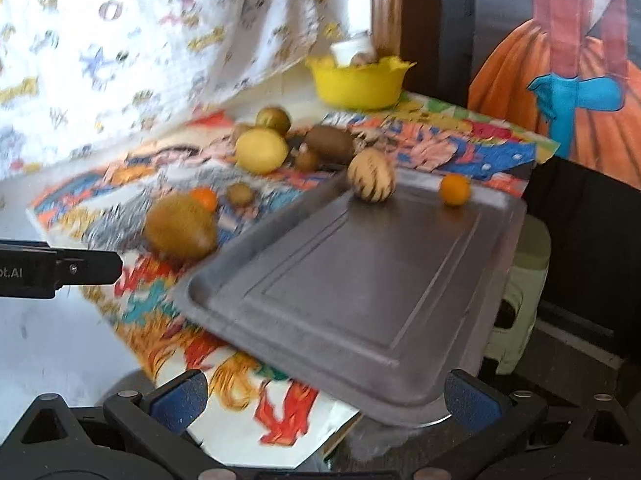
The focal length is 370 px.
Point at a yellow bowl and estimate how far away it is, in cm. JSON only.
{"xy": [359, 81], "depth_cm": 58.5}
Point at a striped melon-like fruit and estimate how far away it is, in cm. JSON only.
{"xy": [371, 174], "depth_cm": 33.9}
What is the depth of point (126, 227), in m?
0.315
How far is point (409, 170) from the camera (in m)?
0.394
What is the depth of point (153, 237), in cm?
26.8
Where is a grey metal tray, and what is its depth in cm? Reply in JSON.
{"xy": [361, 285], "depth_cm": 26.3}
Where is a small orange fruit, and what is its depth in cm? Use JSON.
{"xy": [455, 189], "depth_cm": 33.5}
